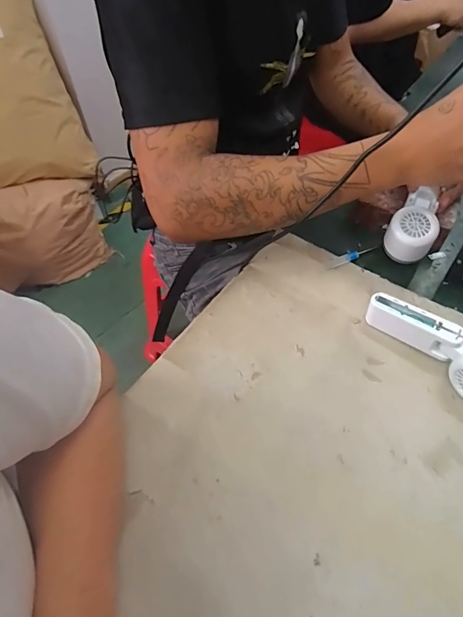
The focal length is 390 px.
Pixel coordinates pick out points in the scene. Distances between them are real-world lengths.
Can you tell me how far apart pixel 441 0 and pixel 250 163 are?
73.2 centimetres

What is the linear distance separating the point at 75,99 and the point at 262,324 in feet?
3.853

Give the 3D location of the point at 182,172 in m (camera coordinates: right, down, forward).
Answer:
(-0.050, -0.142, 0.417)

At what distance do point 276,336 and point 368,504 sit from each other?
0.627ft

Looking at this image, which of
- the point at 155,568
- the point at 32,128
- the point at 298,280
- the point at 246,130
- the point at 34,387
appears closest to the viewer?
the point at 34,387

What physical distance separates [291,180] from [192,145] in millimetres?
108

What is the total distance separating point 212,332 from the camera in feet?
1.470

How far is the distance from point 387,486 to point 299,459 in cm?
8.4

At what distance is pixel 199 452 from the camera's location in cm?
37.3

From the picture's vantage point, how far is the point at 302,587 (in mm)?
308

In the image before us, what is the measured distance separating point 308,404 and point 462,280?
0.880ft

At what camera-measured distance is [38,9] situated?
1093mm

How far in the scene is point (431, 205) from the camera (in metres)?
0.483

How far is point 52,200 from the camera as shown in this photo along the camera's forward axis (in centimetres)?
123.5

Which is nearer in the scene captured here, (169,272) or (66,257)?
(169,272)

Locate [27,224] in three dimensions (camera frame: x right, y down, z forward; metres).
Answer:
(-0.598, -0.247, 1.218)

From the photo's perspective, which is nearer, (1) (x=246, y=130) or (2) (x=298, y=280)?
(2) (x=298, y=280)

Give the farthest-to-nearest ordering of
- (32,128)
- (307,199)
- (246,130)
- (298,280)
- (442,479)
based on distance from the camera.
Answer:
1. (32,128)
2. (246,130)
3. (298,280)
4. (307,199)
5. (442,479)

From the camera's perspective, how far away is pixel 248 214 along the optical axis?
0.428 meters

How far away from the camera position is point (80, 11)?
111.2 centimetres

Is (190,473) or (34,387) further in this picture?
(190,473)

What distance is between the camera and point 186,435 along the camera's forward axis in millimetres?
383

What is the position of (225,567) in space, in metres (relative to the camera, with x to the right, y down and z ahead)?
(-0.004, 0.211, 0.316)
